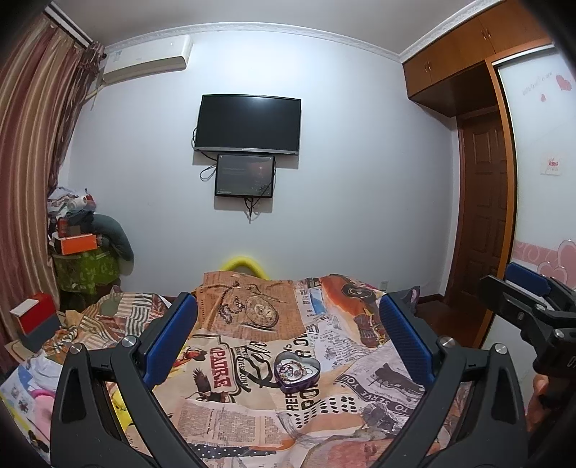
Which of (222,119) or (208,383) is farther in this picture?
(222,119)

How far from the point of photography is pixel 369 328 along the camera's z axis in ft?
2.153

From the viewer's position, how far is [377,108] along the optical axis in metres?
1.585

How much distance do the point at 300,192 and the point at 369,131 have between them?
0.796m

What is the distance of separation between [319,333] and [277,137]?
1279mm

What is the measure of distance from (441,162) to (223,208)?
2.095 metres

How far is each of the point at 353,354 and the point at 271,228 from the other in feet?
3.961

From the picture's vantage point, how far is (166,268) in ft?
4.885

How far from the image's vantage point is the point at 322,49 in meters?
1.432

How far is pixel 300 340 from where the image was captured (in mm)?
543

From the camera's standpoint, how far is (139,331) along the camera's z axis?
0.732m

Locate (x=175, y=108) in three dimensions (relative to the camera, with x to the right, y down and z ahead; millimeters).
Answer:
(-858, -939, 1336)

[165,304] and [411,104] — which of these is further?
[411,104]

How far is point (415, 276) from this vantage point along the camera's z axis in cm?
188.6

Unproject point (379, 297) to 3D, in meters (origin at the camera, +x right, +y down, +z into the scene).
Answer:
(0.384, 0.277, 0.850)

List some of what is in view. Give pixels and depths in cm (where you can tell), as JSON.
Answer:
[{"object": "orange box", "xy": [78, 244]}, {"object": "newspaper-print bedspread", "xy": [223, 414], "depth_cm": 27.6}]

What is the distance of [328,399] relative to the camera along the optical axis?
0.311m

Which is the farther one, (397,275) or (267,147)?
(397,275)
